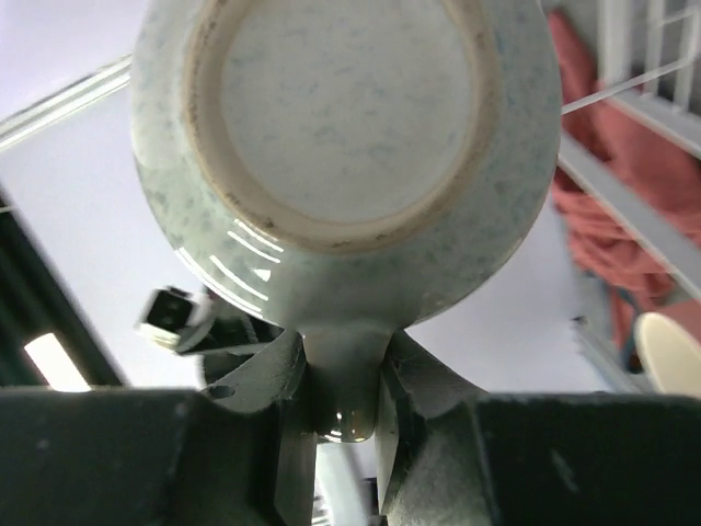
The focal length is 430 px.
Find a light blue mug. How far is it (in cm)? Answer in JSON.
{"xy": [346, 158], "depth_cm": 7.3}
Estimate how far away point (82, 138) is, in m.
0.757
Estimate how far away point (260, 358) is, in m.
0.094
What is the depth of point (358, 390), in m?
0.098
